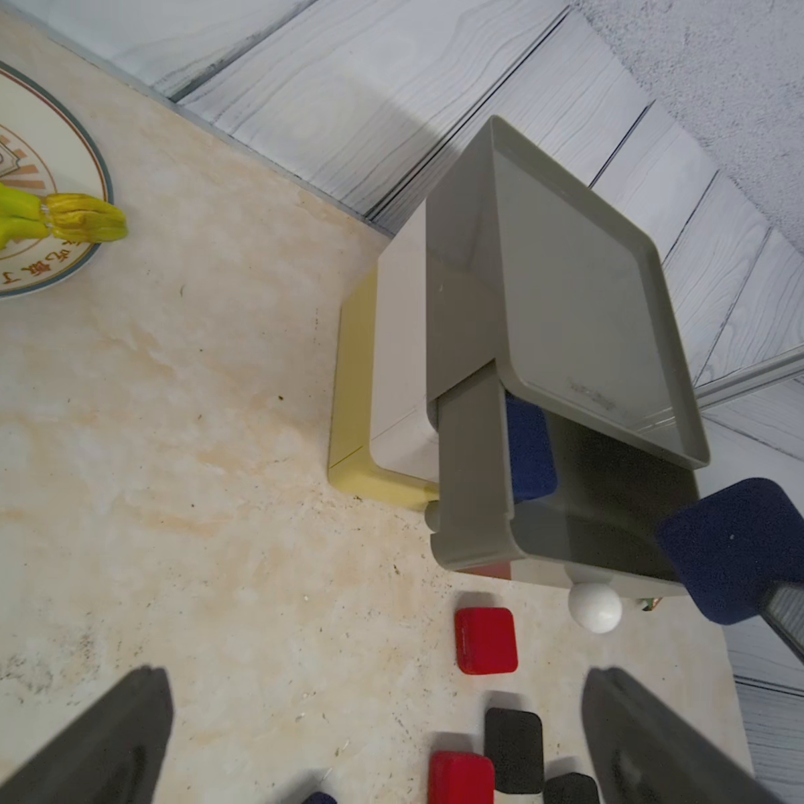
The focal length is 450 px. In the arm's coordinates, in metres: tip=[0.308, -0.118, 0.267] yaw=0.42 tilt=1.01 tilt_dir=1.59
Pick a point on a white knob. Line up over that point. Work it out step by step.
White knob: pixel (595, 607)
Where the gripper would land: (154, 657)
Gap right in the picture ≈ 0.201 m
Gap up in the picture ≈ 0.025 m
Picture right, in the arm's axes = (cos(yaw), sin(yaw)) = (cos(0.42), sin(0.42)) = (0.913, 0.408)
Picture up, in the arm's axes = (-sin(yaw), cos(yaw)) = (-0.408, 0.913)
Move = gap right × picture right + gap up × picture up = 0.201 × (0.913, 0.408) + 0.025 × (-0.408, 0.913) = (0.173, 0.105) m
New position = tip + move = (0.308, -0.118) + (0.173, 0.105) = (0.481, -0.013) m
Distance to move = √(0.173² + 0.105²) = 0.202 m
Lined up before the move (within 0.02 m)? 0.202 ≥ 0.02, so no
